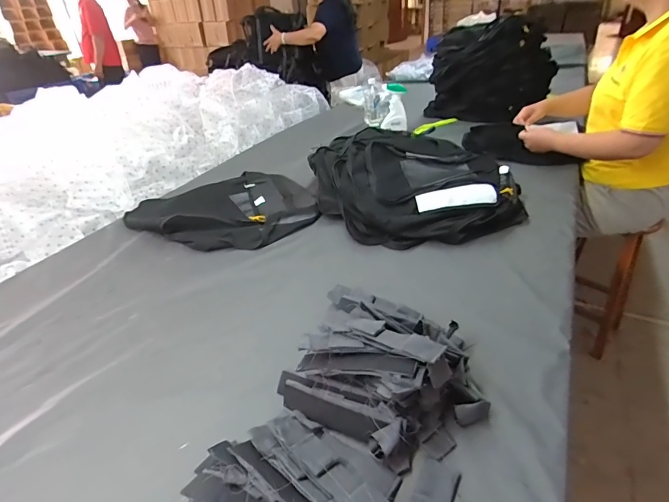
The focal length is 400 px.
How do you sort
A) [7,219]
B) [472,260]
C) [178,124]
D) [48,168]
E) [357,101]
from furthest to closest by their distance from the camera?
[357,101] > [178,124] > [48,168] > [7,219] > [472,260]

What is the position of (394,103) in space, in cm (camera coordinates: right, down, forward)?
(24.8, -61.0, 167.2)

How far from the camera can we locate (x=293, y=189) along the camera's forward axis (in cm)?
137.5

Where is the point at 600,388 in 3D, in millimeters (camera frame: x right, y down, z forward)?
(1013, 524, 1537)

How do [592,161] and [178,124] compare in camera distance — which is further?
[178,124]

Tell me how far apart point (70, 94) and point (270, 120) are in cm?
93.4

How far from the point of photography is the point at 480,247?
1014mm

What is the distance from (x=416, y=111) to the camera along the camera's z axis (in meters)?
2.35

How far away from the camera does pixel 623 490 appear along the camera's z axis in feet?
4.00

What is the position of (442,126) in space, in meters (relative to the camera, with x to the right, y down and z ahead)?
(0.534, -0.619, 2.004)

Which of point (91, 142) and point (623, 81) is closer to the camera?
point (623, 81)

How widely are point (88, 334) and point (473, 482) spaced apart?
753 millimetres

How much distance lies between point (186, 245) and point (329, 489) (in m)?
0.78

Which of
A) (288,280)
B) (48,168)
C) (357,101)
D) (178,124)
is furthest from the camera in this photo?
(357,101)

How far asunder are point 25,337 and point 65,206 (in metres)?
0.71

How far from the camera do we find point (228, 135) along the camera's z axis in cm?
181.3

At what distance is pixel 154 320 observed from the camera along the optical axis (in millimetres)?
851

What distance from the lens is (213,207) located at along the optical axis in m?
1.32

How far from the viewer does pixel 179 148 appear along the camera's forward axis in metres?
1.82

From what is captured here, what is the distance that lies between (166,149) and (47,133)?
20.29 inches

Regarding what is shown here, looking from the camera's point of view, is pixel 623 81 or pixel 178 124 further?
pixel 178 124

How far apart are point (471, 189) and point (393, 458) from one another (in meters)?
0.72

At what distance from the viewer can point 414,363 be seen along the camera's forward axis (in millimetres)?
550
